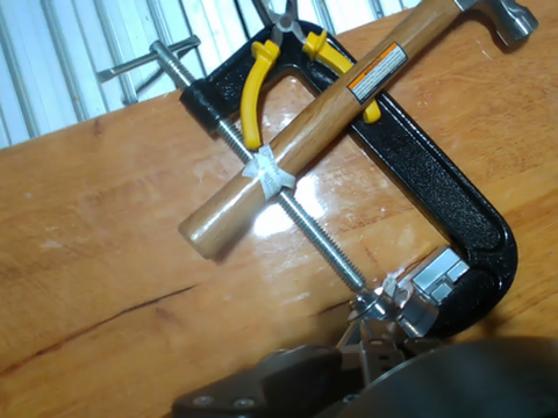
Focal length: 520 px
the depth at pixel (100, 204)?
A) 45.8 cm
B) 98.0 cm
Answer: A) 45.8 cm
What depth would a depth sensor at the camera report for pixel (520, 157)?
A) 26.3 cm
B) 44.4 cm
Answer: B) 44.4 cm
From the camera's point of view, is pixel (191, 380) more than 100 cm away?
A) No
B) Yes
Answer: A) No
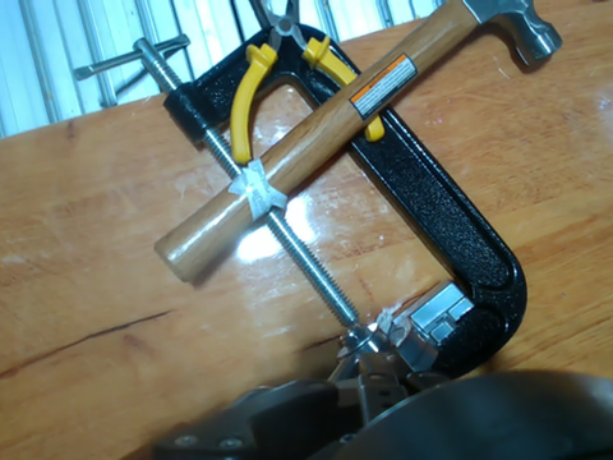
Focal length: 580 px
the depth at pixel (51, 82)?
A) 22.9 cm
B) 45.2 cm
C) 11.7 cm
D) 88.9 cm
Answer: B) 45.2 cm
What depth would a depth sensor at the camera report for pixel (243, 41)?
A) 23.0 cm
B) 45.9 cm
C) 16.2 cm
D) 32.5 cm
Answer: B) 45.9 cm
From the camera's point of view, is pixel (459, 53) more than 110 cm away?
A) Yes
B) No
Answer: B) No
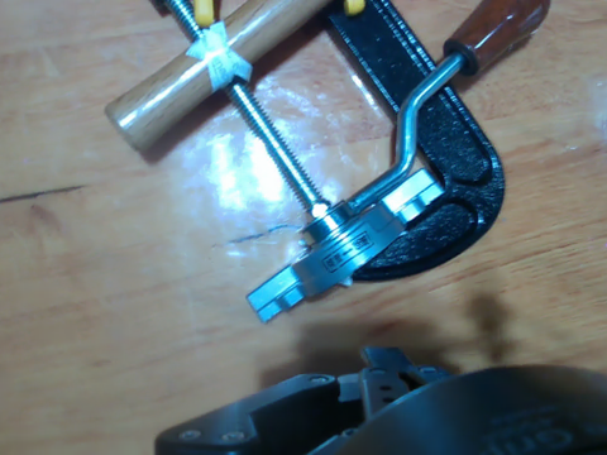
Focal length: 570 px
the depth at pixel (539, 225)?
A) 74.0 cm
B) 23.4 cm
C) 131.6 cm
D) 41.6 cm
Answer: D) 41.6 cm
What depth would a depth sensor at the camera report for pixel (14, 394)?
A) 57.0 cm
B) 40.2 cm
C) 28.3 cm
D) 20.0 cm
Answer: B) 40.2 cm
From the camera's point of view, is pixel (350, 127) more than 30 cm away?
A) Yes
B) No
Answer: A) Yes
